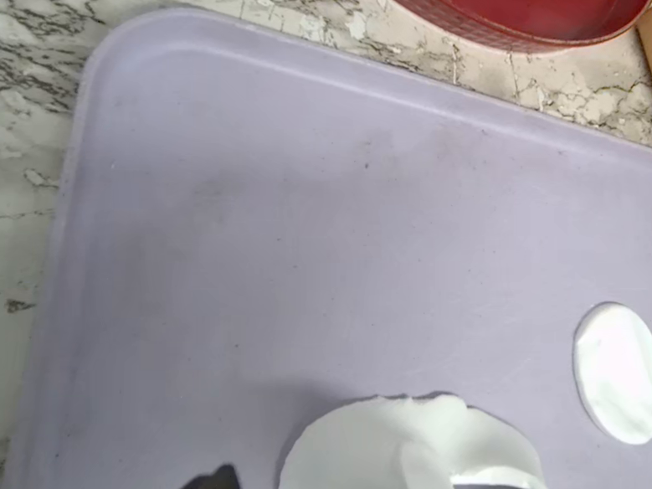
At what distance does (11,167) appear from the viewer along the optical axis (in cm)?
19.7

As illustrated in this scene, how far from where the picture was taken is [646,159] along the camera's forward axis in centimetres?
29.1

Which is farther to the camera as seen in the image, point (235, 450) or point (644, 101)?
point (644, 101)

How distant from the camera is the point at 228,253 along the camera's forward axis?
8.28 inches

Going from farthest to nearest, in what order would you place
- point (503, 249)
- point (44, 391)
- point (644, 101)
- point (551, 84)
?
point (644, 101) → point (551, 84) → point (503, 249) → point (44, 391)

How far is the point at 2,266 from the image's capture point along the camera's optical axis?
19.1cm

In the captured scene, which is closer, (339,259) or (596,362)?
(339,259)

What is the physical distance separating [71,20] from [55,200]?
0.058 meters

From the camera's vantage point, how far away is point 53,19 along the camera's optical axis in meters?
0.210

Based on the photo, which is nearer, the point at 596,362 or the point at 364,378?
the point at 364,378

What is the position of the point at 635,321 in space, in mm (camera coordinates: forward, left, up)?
(268, -161, -40)

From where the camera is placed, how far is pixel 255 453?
0.658 ft

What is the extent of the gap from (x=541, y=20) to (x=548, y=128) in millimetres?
67

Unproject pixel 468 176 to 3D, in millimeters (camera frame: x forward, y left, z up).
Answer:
(251, -66, 29)

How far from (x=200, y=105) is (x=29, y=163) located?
0.166 feet

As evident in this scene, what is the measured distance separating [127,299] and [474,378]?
0.419 ft

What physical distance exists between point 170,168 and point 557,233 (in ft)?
0.566

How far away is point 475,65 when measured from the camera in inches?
10.66

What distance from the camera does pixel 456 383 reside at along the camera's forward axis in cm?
22.9

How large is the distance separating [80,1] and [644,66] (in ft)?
1.007

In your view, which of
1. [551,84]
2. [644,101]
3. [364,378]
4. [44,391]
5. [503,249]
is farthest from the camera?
[644,101]

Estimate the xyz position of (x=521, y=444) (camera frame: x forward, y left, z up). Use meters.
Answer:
(0.217, -0.077, -0.074)

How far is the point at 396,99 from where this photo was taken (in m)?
0.244
